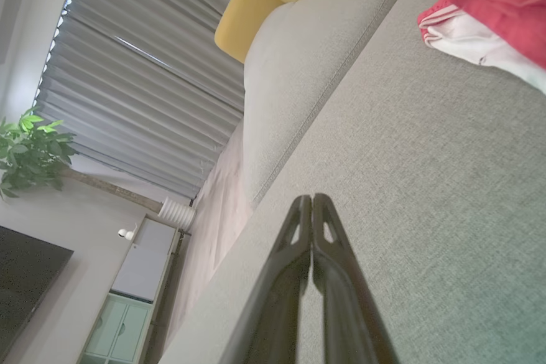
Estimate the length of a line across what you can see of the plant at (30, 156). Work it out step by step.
True size ≈ 69.0 cm
Endpoints: (23, 114), (35, 185)
Apparent size = √((35 − 23)² + (185 − 114)²) = 72 px
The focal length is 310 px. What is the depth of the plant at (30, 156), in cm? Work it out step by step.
Depth = focal length × true size ÷ apparent size = 310 × 69.0 ÷ 72 = 297.1 cm
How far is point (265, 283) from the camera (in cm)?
7.0
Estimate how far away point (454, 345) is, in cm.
13.5
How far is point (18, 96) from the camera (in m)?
3.21
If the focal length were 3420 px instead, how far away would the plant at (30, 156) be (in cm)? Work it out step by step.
Depth = focal length × true size ÷ apparent size = 3420 × 69.0 ÷ 72 = 3277.5 cm
